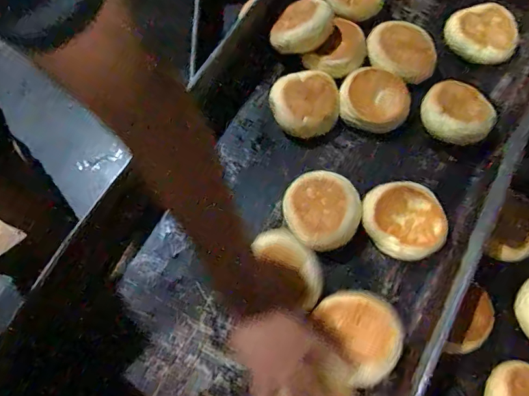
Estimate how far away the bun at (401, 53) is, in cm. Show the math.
Endpoints: (367, 53), (436, 53)
Real size ≈ 9.3 cm
Size in pixels = 436 − 367 = 69 px
Focal length ≈ 410 px
Depth = focal length × real size / size in pixels = 410 × 9.3 / 69 = 55.3 cm
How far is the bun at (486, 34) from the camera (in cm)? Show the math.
Endpoints: (443, 33), (519, 33)
Real size ≈ 10.5 cm
Size in pixels = 519 − 443 = 76 px
Depth = focal length × real size / size in pixels = 410 × 10.5 / 76 = 56.6 cm
